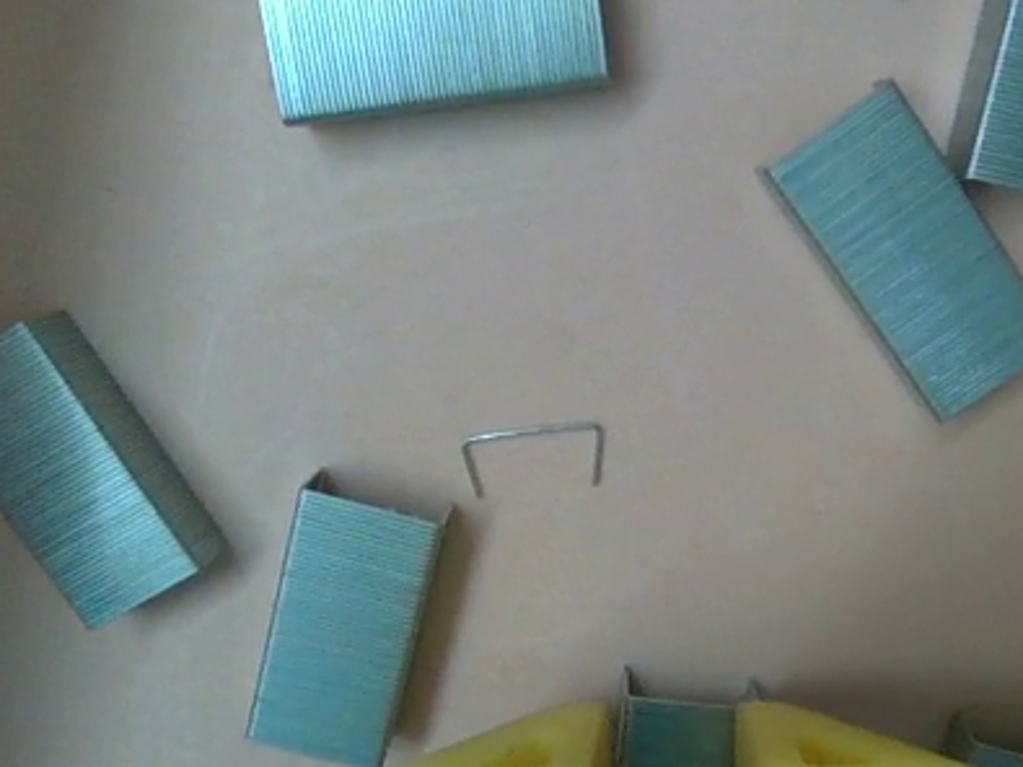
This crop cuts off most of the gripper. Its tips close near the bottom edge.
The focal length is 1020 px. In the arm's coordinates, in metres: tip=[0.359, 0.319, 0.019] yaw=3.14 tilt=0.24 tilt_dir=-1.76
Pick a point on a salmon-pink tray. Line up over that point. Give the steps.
Salmon-pink tray: pixel (679, 338)
Spot straight below the gripper: (670, 740)
Gap right in the image ≈ 0.001 m
Gap up in the image ≈ 0.037 m
Image right, in the arm's axes = (cos(yaw), sin(yaw)) = (cos(3.14), sin(3.14)) = (-1.000, 0.002)
Image up, in the arm's axes = (-sin(yaw), cos(yaw)) = (-0.002, -1.000)
Move = gap right × image right + gap up × image up = 0.001 × (-1.000, 0.002) + 0.037 × (-0.002, -1.000) = (-0.001, -0.037) m
Goal = tip + move = (0.359, 0.319) + (-0.001, -0.037) = (0.358, 0.282) m
Length of the move = √((-0.001)² + (-0.037)²) = 0.037 m
Lined up already (within 0.02 m)? 0.037 ≥ 0.02, so no
